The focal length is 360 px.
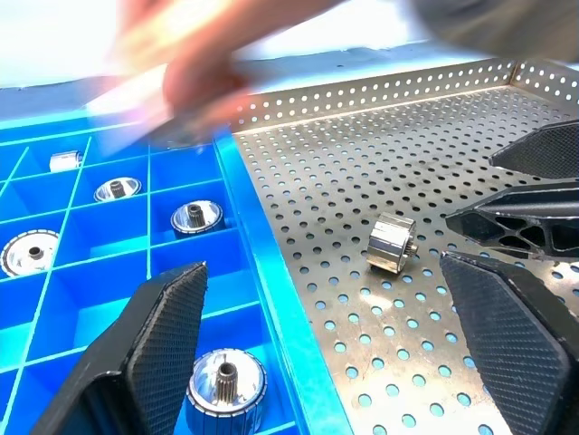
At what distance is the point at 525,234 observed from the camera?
144mm

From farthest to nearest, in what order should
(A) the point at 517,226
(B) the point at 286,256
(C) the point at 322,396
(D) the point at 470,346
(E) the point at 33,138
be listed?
(E) the point at 33,138, (B) the point at 286,256, (A) the point at 517,226, (C) the point at 322,396, (D) the point at 470,346

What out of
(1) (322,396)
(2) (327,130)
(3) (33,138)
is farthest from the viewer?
(2) (327,130)

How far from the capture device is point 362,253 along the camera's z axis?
0.848 feet

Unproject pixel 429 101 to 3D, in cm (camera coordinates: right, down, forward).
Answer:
(17.0, -14.6, 44.8)

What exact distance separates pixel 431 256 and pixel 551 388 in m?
0.197

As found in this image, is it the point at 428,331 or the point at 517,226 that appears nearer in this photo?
the point at 517,226

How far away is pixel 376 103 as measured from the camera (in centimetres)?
43.5

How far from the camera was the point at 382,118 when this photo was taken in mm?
422

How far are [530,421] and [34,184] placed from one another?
31.6 cm

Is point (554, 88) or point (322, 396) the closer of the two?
point (322, 396)

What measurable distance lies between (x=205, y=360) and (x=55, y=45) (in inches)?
20.78

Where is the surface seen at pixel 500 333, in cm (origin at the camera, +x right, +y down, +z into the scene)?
(4.5, 2.5, 7.7)

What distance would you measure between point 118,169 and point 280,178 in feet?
0.442

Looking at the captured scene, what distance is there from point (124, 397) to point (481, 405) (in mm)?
180

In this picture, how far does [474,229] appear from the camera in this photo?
0.556 feet

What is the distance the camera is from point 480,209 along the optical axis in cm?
15.5

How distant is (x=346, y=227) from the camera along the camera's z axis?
280 mm

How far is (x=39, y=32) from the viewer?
0.468 meters

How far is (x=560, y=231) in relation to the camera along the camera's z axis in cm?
13.1

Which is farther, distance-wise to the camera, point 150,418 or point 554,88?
point 554,88

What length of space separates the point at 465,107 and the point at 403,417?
1.254ft

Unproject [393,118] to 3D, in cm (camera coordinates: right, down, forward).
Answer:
(11.8, -11.7, 41.8)
